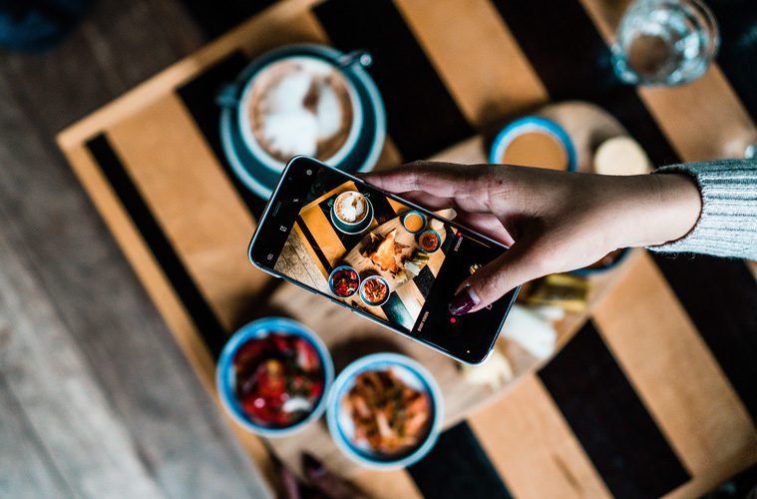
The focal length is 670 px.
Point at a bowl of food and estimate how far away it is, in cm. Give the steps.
Location: (274, 376)
Opposite edges: (258, 434), (290, 319)
Apparent size = sqrt((290 - 258)**2 + (434 - 319)**2) = 119 px
Actual size ~ 10.1 cm
Depth = focal length * actual size / apparent size = 670 * 10.1 / 119 = 56.9 cm
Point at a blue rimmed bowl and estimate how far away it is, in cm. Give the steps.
Location: (348, 426)
Opposite edges: (346, 455), (421, 365)
Apparent size = sqrt((421 - 346)**2 + (455 - 365)**2) = 117 px
Actual size ~ 9.9 cm
Depth = focal length * actual size / apparent size = 670 * 9.9 / 117 = 56.7 cm
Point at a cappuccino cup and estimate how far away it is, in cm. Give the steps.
Location: (300, 111)
Opposite edges: (237, 117), (361, 105)
Apparent size = sqrt((361 - 237)**2 + (117 - 105)**2) = 125 px
Actual size ~ 10.2 cm
Depth = focal length * actual size / apparent size = 670 * 10.2 / 125 = 54.7 cm
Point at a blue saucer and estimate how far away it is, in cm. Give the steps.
Location: (350, 163)
Opposite edges: (222, 147), (382, 105)
Apparent size = sqrt((382 - 222)**2 + (147 - 105)**2) = 165 px
Actual size ~ 14.0 cm
Depth = focal length * actual size / apparent size = 670 * 14.0 / 165 = 56.8 cm
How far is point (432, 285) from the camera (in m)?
0.480
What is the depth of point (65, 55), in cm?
72.0
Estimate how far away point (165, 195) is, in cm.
59.5
